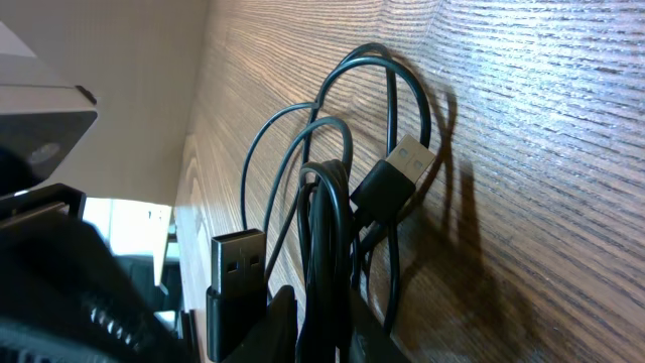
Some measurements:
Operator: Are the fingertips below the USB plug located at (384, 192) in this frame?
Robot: Yes.
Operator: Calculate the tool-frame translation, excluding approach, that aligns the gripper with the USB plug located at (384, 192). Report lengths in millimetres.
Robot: Go 20 millimetres right and 25 millimetres up.
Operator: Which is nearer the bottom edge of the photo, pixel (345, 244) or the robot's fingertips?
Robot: The robot's fingertips are nearer the bottom of the photo than pixel (345, 244).
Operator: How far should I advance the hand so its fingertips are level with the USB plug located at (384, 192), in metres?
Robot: That'd be 0.020 metres.
